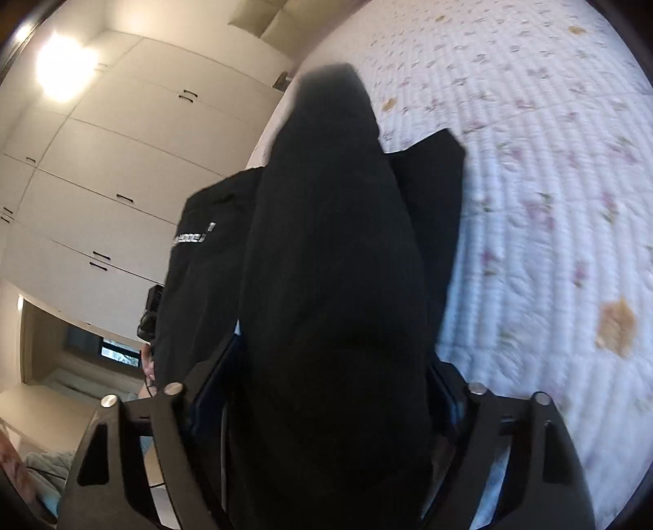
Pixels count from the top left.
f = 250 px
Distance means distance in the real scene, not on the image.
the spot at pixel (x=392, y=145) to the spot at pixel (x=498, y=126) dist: 4.0 inches
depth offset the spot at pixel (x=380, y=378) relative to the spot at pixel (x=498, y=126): -1.5 inches
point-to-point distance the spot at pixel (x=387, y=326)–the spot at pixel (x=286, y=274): 1.7 inches
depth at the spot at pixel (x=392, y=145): 7.7 inches
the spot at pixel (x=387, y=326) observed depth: 3.2 inches
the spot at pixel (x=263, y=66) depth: 54.1 inches
